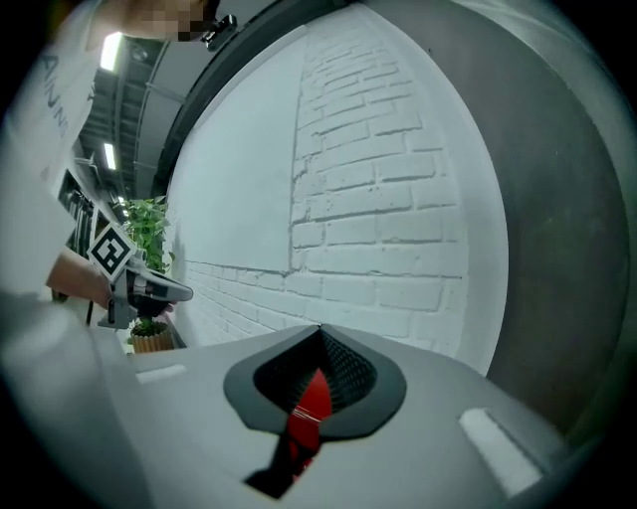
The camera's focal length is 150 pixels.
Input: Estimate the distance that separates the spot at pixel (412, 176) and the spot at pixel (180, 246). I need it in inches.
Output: 63.3 in
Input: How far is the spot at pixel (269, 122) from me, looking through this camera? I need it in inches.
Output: 18.7 in
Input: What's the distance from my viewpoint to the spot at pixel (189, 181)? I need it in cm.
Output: 101.5 cm
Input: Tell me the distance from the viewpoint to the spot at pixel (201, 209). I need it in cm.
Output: 76.5 cm
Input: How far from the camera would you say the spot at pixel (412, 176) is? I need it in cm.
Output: 25.0 cm
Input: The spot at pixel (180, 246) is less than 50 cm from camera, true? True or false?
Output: false
